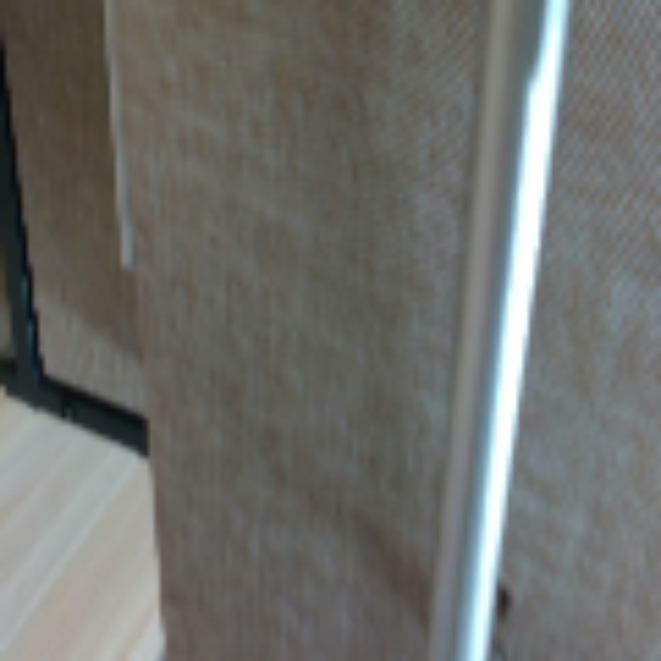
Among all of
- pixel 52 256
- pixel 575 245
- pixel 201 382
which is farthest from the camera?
pixel 52 256

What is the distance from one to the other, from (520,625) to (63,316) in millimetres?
326

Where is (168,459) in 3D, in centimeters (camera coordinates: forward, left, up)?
(19.5, 4.7, -2.8)

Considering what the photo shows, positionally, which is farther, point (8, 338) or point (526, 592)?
point (8, 338)

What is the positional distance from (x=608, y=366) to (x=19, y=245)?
0.359 m

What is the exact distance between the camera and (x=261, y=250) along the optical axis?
160 mm

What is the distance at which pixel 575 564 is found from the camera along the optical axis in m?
0.150

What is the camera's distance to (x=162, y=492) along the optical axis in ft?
0.657

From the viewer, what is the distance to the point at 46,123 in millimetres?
370

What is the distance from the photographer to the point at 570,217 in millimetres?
129

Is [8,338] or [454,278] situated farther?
[8,338]

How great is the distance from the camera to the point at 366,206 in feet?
0.476

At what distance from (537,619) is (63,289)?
325 millimetres

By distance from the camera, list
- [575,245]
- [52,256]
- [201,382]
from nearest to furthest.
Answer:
[575,245], [201,382], [52,256]

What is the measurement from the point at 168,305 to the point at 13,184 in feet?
0.854

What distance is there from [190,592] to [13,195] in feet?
0.844

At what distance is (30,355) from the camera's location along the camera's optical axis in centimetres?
42.1

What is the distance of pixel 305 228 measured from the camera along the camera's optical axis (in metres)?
0.153

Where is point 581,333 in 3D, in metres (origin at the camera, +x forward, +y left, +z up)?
(0.135, -0.049, 0.000)

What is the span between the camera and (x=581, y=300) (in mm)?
133

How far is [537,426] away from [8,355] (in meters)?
0.381

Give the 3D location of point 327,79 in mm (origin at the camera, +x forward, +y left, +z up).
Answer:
(140, 1, 39)
